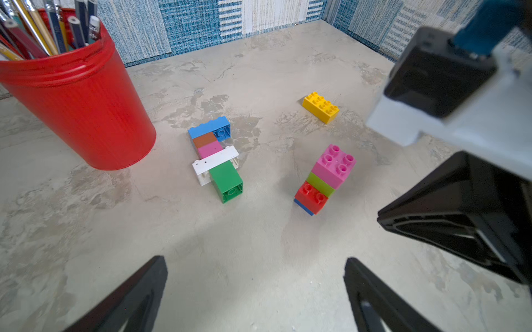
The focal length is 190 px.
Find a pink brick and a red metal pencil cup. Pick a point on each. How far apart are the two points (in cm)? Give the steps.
Pink brick: pixel (333, 167), depth ≈ 20.3 cm
Red metal pencil cup: pixel (74, 88), depth ≈ 18.3 cm
Offset in the image plane ≈ 27.3 cm
Depth offset = 20.3 - 18.3 = 2.0 cm
Total distance = sqrt(offset in the image plane^2 + depth offset^2) = sqrt(27.3^2 + 2.0^2) = 27.4 cm
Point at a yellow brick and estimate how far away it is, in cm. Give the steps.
Pixel: (316, 105)
Edge pixels: (306, 96), (334, 117)
Apparent size = sqrt((334 - 306)^2 + (117 - 96)^2) = 35 px
Actual size ≈ 6.8 cm
Distance from the camera = focal length * actual size / apparent size = 190 * 6.8 / 35 = 36.9 cm
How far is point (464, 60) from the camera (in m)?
0.078
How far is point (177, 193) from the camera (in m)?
0.263
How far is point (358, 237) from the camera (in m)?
0.250
